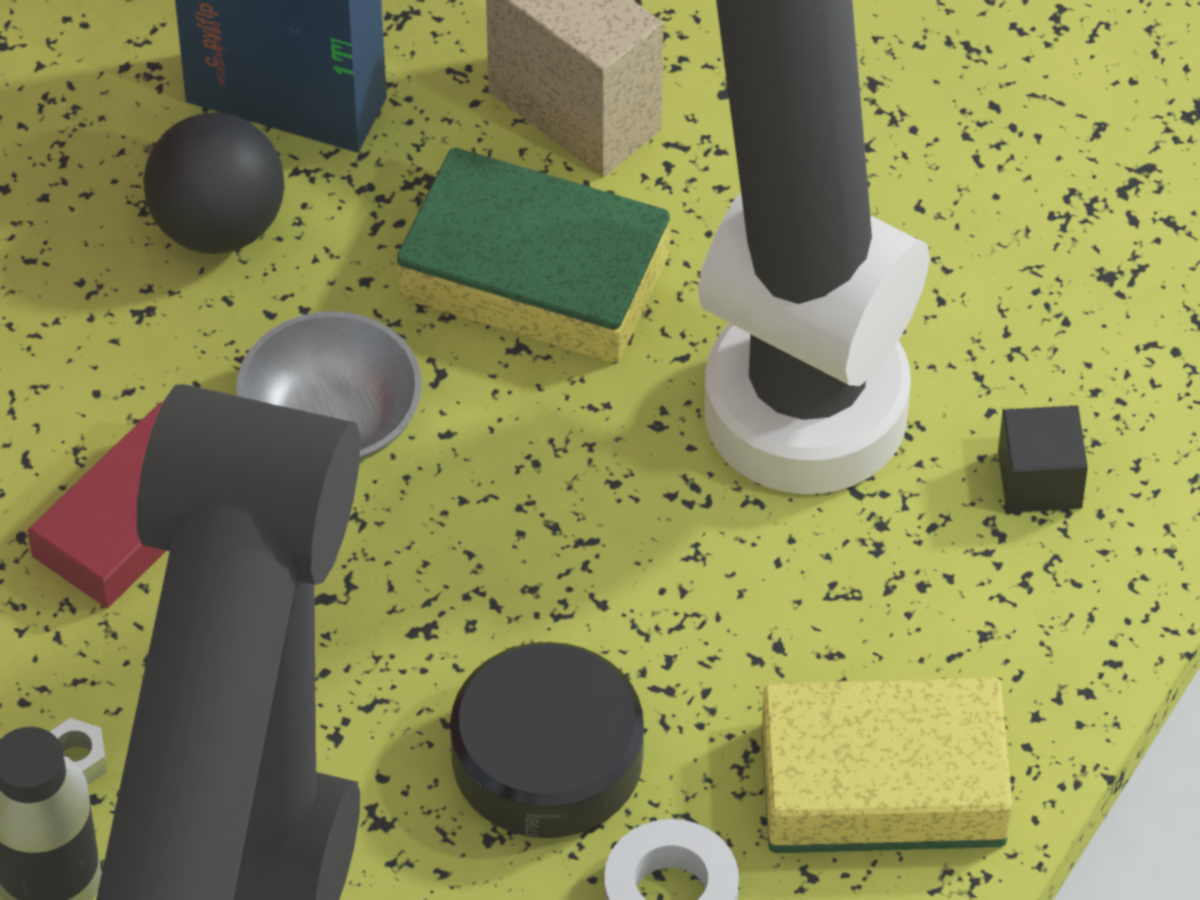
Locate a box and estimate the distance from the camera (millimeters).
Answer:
[579,73], 2346 millimeters

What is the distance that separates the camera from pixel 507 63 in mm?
2392

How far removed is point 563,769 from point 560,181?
1.073 ft

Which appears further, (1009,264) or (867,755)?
(1009,264)

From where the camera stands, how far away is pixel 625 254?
2327 millimetres

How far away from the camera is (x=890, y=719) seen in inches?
85.69

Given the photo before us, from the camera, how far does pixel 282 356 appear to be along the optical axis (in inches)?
91.13

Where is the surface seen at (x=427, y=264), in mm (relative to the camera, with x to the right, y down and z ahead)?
(-81, -87, 2323)

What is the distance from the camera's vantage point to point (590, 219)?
2.34 metres

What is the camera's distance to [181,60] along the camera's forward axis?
239.4 centimetres

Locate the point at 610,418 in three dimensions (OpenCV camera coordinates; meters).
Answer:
(0.005, -0.015, 2.312)

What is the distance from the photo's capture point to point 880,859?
2175 millimetres

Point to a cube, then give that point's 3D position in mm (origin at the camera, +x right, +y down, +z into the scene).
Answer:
(1042,458), at (201, 4, 2256)

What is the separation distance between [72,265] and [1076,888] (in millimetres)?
824

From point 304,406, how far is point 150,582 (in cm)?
11.7

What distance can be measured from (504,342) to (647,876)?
0.30 metres

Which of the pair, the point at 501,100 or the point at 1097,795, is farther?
the point at 501,100

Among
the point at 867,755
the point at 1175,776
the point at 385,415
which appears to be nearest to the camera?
the point at 867,755

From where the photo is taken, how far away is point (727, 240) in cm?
220.2
